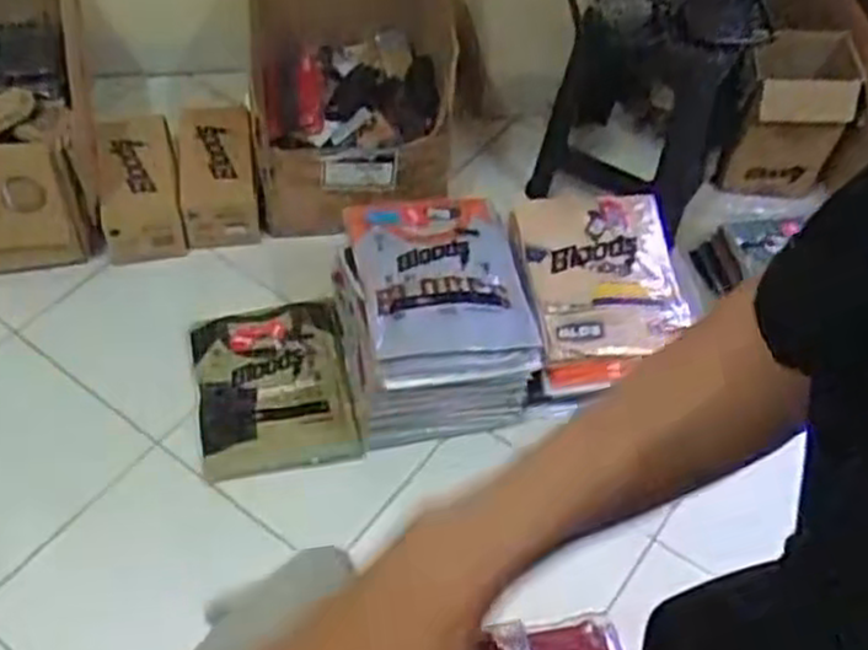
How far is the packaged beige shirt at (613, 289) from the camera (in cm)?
170.6
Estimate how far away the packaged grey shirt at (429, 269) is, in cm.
162.6
